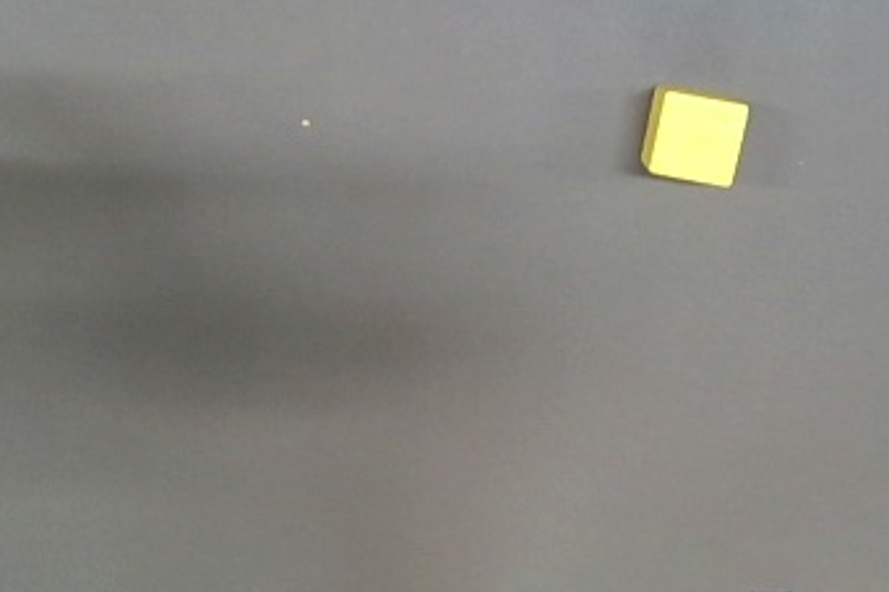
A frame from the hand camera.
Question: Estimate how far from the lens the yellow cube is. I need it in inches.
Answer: 23.0

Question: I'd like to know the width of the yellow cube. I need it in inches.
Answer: 2.2

